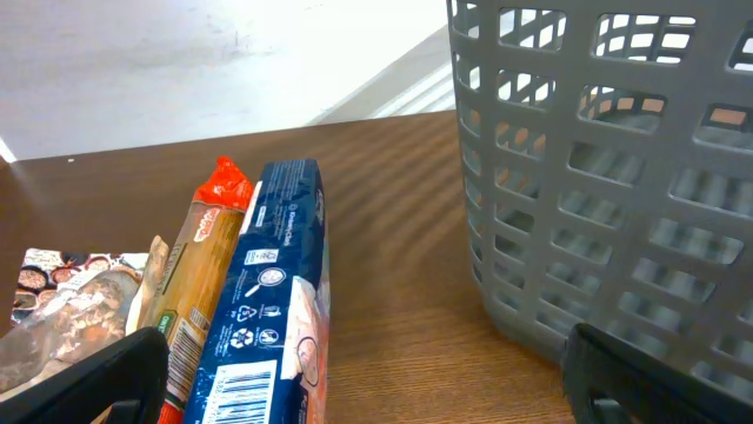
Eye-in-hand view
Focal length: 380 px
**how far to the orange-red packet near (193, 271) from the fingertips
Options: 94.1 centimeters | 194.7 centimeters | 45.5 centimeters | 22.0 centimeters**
22.0 centimeters

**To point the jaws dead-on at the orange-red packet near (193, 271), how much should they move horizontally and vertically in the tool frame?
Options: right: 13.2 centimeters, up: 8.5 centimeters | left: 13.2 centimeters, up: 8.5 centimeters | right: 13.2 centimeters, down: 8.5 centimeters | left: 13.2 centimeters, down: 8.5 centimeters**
left: 13.2 centimeters, down: 8.5 centimeters

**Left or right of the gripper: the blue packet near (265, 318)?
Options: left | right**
left

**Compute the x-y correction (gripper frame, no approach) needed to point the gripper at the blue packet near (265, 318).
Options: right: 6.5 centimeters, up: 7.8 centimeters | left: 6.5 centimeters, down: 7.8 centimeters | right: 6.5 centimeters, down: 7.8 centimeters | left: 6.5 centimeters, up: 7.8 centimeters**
left: 6.5 centimeters, down: 7.8 centimeters

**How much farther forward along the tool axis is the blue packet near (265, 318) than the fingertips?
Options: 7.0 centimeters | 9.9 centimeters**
9.9 centimeters

